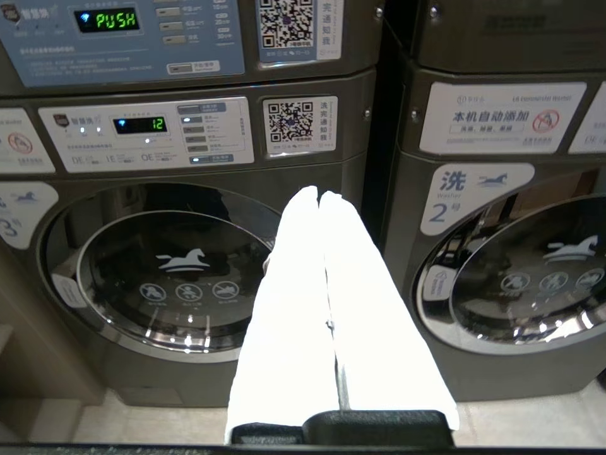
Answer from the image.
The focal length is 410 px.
The distance of the surface at [188, 368] from the surface at [259, 45] is about 32 inches.
The range from the camera to the surface at [188, 368] is 41 inches.
The camera is separated from the surface at [110, 194] by 26 inches.
The distance separating the surface at [196, 380] and the surface at [59, 433] is roughly 18 inches.
The surface at [196, 380] appears at a camera distance of 43 inches.
